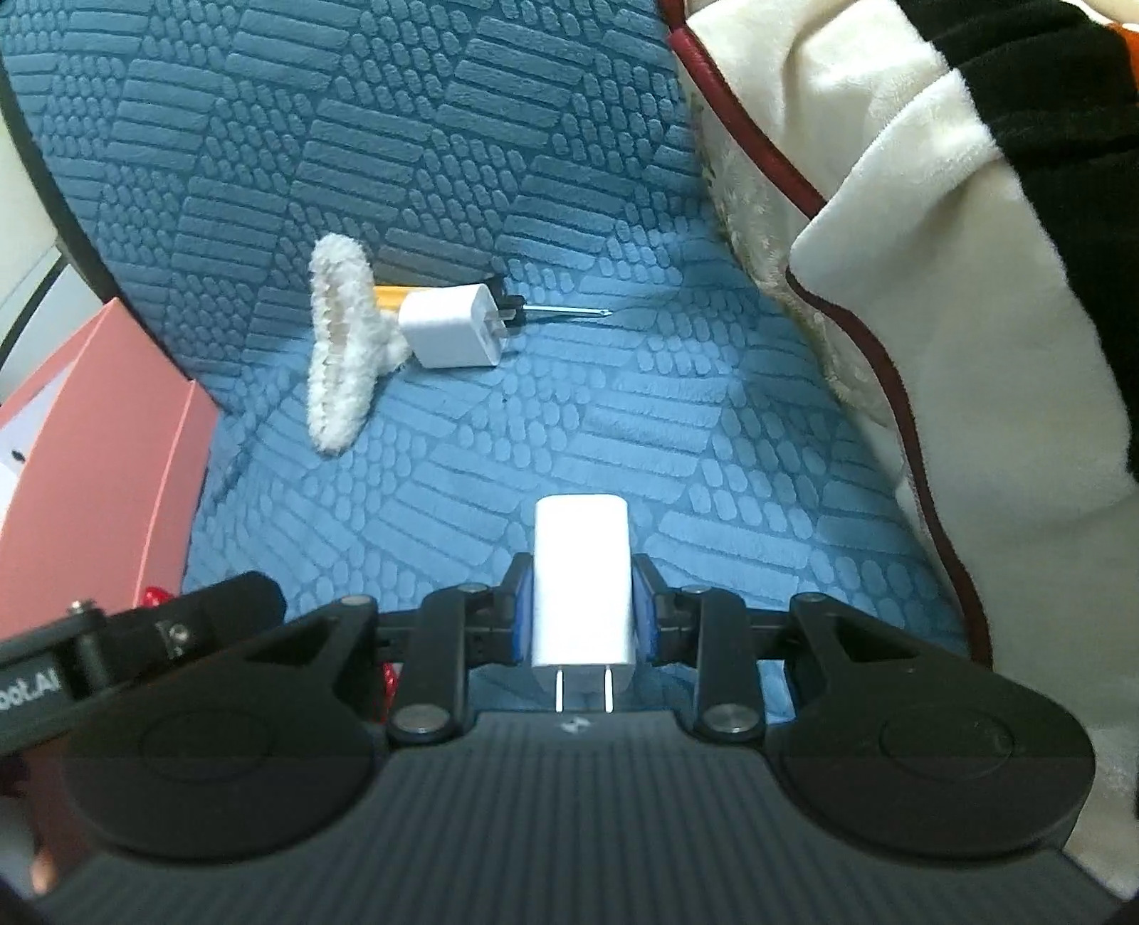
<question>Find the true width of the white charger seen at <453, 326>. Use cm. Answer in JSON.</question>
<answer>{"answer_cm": 5.5}</answer>
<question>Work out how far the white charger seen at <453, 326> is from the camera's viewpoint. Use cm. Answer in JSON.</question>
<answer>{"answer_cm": 26.4}</answer>
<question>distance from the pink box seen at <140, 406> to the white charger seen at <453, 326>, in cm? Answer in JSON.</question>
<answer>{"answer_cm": 23.7}</answer>
